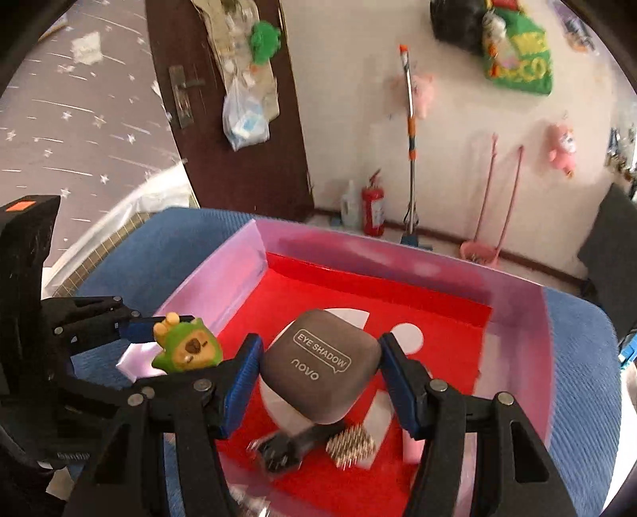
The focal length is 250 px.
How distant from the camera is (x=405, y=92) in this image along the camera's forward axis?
771 mm

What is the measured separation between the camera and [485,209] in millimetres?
1023

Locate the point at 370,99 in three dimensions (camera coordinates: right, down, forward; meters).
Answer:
(0.248, -0.862, 0.947)

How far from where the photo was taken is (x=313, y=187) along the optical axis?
152.4 cm

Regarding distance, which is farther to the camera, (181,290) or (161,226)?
(161,226)

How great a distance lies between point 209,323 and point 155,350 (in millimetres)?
67

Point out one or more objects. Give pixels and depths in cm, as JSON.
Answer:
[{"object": "brown eye shadow case", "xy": [320, 366], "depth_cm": 9.8}, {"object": "dark bottle", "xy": [294, 442], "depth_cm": 14.4}]

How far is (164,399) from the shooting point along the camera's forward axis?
0.065 m

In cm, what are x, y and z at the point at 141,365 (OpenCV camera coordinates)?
(-15.8, 8.0, 16.4)

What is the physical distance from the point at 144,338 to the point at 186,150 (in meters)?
0.809

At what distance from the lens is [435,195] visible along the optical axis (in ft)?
3.749

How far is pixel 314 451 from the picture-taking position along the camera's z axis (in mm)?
150

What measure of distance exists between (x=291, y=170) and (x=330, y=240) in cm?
120.9

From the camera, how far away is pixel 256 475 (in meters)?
0.136

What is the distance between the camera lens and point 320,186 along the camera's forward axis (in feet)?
4.884

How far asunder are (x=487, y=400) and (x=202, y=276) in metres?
0.235

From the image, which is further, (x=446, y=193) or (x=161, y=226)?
(x=446, y=193)

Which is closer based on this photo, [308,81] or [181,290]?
[181,290]
